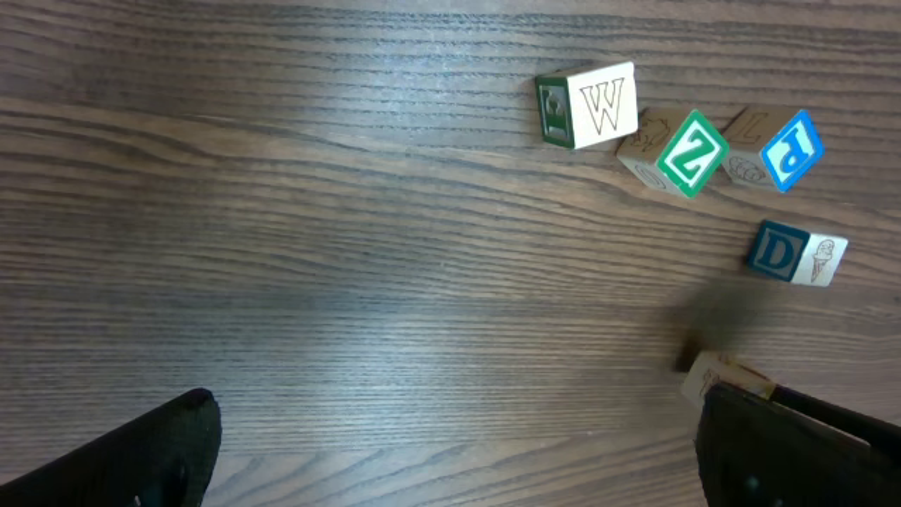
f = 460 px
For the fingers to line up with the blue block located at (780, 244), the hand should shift 18.6 cm right.
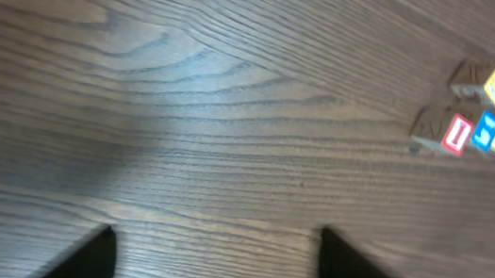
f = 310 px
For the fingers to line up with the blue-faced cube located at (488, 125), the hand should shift 25.2 cm right.
